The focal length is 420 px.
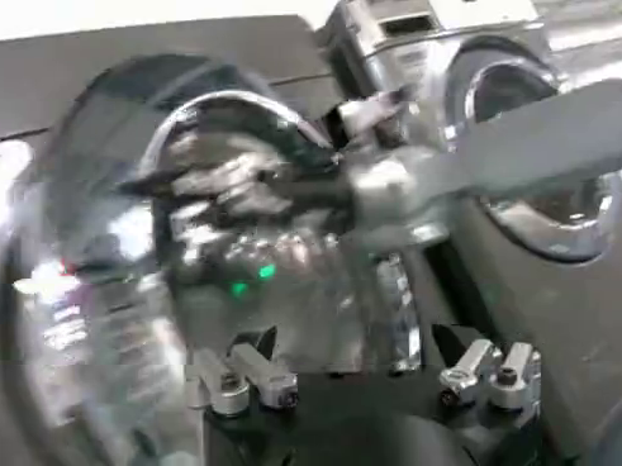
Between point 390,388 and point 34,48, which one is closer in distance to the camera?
point 390,388

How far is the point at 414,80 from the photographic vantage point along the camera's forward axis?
91.9 cm

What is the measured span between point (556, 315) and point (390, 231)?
0.61 m

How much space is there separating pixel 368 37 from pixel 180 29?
390 mm

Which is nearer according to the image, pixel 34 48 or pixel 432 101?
pixel 34 48

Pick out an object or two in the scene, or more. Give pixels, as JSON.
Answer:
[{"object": "door", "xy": [188, 242]}]

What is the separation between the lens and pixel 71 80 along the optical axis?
1.922 feet

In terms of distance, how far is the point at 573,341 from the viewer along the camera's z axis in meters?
0.80

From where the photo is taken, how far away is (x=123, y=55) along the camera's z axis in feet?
2.07

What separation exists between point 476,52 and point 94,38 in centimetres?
89.7

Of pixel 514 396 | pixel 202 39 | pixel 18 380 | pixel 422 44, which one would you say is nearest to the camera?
pixel 514 396

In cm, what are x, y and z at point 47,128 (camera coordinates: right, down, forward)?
(-33.8, -13.4, 55.4)

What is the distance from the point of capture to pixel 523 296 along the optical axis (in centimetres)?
78.8

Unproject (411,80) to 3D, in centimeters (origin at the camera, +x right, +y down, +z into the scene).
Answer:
(22.2, -33.8, 91.2)

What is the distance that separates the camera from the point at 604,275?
92.3cm

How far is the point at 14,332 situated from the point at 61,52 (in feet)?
1.23

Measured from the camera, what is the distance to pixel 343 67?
91.7 centimetres

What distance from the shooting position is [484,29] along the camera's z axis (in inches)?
44.21
